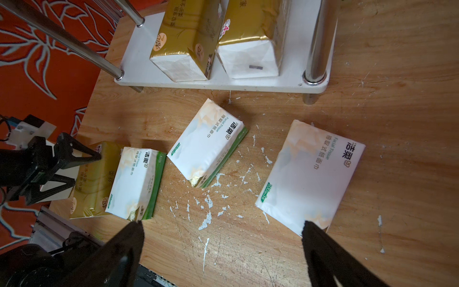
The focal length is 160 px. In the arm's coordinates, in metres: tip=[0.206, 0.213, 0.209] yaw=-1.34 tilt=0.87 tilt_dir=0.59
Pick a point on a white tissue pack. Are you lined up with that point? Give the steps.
White tissue pack: at (302, 193)
Where the gripper would land if lowered straight down: (265, 214)
Error right in the image ~ 0.048 m
Error up in the image ~ 0.025 m
Image right, in the arm's axes = (cos(yaw), sin(yaw)) = (cos(-1.34), sin(-1.34)) = (0.229, -0.973)
Image up, in the arm's axes = (-sin(yaw), cos(yaw)) = (0.973, 0.229)
Move = error right * image right + error up * image up = 0.048 * (0.229, -0.973) + 0.025 * (0.973, 0.229) = (0.035, -0.041) m
New position = tip + move = (0.206, 0.213) + (0.035, -0.041) = (0.241, 0.172) m
Distance to move = sqrt(0.035**2 + (-0.041)**2) = 0.054 m
Lined up (within 0.02 m)? 0.054 >= 0.02, so no
